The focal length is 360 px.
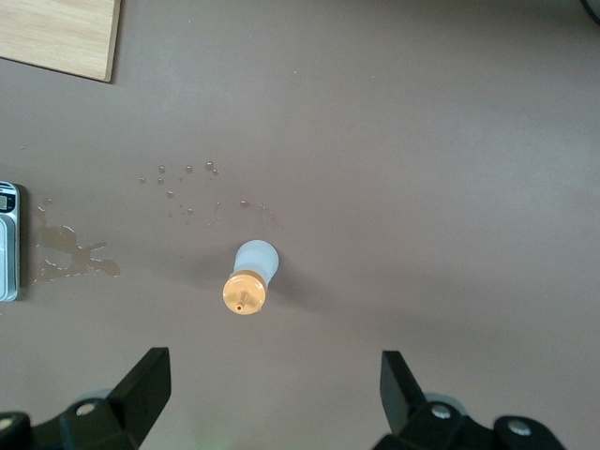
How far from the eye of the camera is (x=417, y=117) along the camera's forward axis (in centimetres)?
56.0

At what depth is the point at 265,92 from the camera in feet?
1.835

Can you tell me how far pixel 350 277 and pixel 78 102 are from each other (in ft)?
1.709

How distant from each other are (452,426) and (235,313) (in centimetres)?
55.9

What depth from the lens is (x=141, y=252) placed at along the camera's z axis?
61.2cm

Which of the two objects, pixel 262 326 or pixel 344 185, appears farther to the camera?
pixel 262 326

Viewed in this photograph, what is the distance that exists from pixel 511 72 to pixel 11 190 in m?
0.805

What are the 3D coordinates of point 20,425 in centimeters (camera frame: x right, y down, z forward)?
(-7.7, 5.4, 9.8)

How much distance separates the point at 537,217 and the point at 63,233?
78.7 centimetres

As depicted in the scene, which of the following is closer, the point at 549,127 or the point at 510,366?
the point at 549,127

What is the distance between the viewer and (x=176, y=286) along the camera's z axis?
2.038 feet

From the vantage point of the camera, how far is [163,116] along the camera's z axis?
1.871 ft

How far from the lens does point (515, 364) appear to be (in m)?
0.628

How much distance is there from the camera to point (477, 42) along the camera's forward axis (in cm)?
53.8

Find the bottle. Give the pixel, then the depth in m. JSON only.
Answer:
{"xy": [249, 280], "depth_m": 0.447}

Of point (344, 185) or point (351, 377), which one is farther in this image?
point (351, 377)

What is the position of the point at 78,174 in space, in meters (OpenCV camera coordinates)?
(-0.368, -0.085, 0.591)

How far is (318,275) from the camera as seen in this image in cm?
61.0
